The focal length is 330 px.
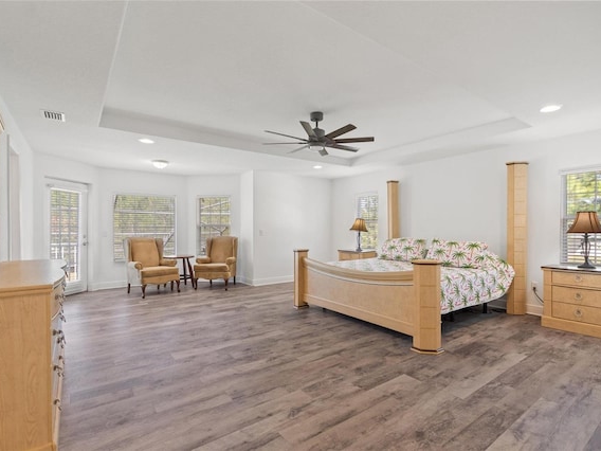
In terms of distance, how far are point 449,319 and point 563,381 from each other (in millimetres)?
1769

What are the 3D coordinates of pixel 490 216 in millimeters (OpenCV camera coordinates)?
(2872, -137, 4994)

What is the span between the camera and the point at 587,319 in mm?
3683

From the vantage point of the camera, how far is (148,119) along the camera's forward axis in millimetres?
4014

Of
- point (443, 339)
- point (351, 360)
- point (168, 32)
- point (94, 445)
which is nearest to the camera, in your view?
point (94, 445)

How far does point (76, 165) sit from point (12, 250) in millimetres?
2569

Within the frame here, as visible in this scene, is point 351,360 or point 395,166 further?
point 395,166

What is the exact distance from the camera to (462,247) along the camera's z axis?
191 inches

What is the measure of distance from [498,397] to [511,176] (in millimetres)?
3272

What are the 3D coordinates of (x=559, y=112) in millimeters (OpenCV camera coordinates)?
(2714, -1183, 3463)

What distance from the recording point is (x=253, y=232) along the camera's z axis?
6.81 m

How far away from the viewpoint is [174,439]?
190 cm

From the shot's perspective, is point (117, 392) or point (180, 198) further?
point (180, 198)

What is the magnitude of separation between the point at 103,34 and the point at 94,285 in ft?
18.3

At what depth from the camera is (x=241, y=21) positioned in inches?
83.9

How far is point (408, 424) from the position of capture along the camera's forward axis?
2.05m

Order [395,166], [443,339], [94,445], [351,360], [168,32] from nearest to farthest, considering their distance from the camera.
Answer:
1. [94,445]
2. [168,32]
3. [351,360]
4. [443,339]
5. [395,166]

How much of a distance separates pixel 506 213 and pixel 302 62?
3835mm

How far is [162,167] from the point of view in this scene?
6.16 metres

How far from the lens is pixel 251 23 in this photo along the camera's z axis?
7.06 ft

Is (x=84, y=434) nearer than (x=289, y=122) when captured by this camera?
Yes

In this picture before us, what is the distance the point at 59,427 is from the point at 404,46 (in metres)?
3.24

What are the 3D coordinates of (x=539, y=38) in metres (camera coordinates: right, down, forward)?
(1.56, -1.22, 2.16)
